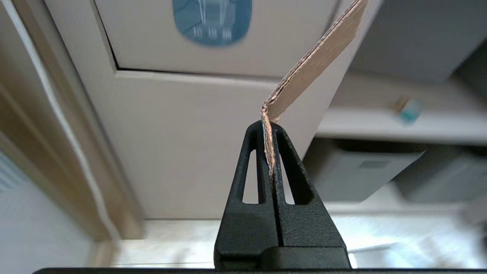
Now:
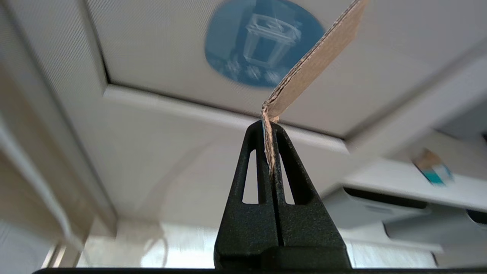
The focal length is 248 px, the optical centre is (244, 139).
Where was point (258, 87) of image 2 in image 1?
[221, 43]
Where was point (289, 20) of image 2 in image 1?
out of view
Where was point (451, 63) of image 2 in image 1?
out of view
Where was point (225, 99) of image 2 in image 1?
[202, 58]
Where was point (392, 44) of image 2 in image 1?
out of view
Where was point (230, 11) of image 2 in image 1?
out of view
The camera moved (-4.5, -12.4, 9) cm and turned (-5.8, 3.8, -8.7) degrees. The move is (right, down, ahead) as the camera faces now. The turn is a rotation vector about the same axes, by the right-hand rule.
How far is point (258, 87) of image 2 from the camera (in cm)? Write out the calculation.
Same point in image 1: (221, 43)
Lens distortion: small
With the camera's turn undone = (221, 43) rotated by (5.8, -3.8, 8.7) degrees = (220, 8)
Parallax in y = 8 - 87 = -79 px
Pixels from centre = 8 - 139 = -131 px
Depth = (focal length · move down - pixels from centre · move ahead) / parallax = (248 · (-12.4) - (-131) · 9) / (-79) = (-3075.2 - (-1179)) / (-79) = -1896.2 / (-79) = 24.0 cm
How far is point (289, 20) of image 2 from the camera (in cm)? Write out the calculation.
Same point in image 1: out of view, so can't triangulate
Depth by eye ≈ 17.4 cm
